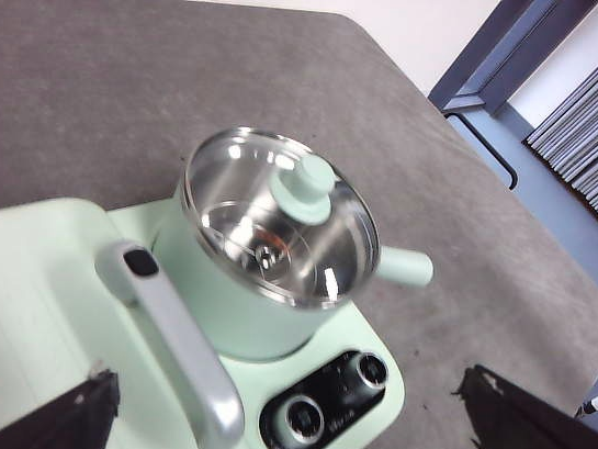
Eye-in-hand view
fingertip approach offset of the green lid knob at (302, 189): 22.7 centimetres.
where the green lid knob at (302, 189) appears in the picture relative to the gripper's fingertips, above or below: Above.
